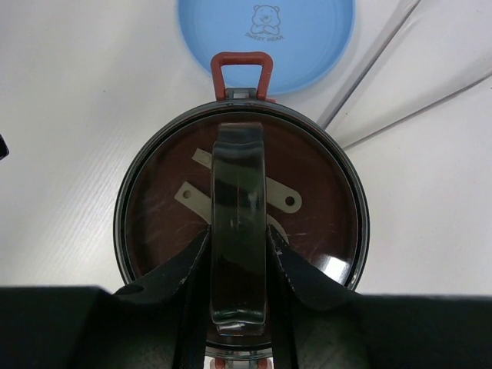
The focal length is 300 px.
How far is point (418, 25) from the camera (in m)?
0.361
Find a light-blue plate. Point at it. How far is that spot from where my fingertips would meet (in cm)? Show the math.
Where the fingertips would meet: pixel (238, 228), depth ≈ 14.9 cm
Light-blue plate: pixel (304, 34), depth ≈ 35.3 cm
Forward = object depth - fingertip depth = 35.3 - 14.9 = 20.4 cm
Right of the fingertips ≈ 7.3 cm
Down from the fingertips ≈ -20.0 cm
Distance = √(forward² + right² + down²) = √(20.4² + 7.3² + (-20.0)²) = 29.5 cm
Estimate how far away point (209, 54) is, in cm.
34.7
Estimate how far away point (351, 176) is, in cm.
16.8
